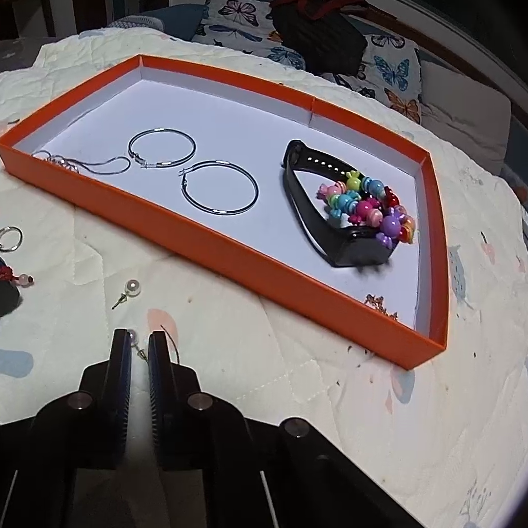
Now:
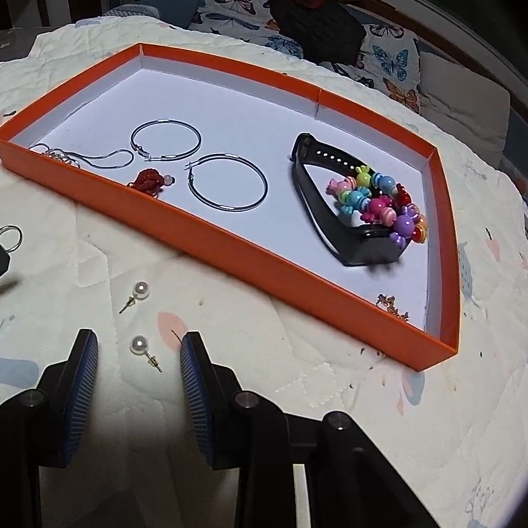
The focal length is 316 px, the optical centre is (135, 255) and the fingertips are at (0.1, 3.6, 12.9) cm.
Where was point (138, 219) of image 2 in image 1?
[133, 222]
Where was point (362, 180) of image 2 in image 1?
[352, 184]
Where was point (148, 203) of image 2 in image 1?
[143, 206]
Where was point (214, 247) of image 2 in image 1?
[204, 248]
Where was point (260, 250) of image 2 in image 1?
[249, 251]
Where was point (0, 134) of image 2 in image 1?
[4, 140]
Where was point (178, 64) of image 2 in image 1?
[176, 75]
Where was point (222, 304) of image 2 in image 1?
[210, 302]
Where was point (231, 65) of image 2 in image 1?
[228, 76]
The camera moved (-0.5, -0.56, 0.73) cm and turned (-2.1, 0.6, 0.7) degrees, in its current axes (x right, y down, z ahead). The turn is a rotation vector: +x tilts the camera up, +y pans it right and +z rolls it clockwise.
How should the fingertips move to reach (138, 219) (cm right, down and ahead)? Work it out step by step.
Match in image 1: (133, 222)
Lens distortion: small
Corrected for the turn = (133, 222) rotated by (2.1, -0.6, -0.7) degrees = (129, 210)
Disparity in x = 129 - 138 = -9 px, too small to triangulate
Depth ≈ 15.5 cm
Right of the camera = (x - centre x) · depth / focal length = (138 - 135) · 15.5 / 316 = 0.1 cm
Down from the camera = (y - centre y) · depth / focal length = (219 - 255) · 15.5 / 316 = -1.8 cm
From the fingertips = (right, down, depth) - fingertips = (0.1, -1.8, 15.5) - (0.1, 3.6, 12.9) = (0.0, -5.4, 2.6) cm
If I closed now, would that point be between the fingertips? no
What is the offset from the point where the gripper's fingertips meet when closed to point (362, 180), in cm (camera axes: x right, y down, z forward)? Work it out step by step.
Match in image 1: (352, 184)
Lens distortion: too large to triangulate
Depth ≈ 15.7 cm
Right of the camera ≈ 14.3 cm
Down from the camera ≈ -4.7 cm
From the fingertips = (right, down, depth) - fingertips = (14.3, -4.7, 15.7) - (0.1, 3.6, 12.9) = (14.2, -8.3, 2.8) cm
If I closed now, would that point be between the fingertips? no
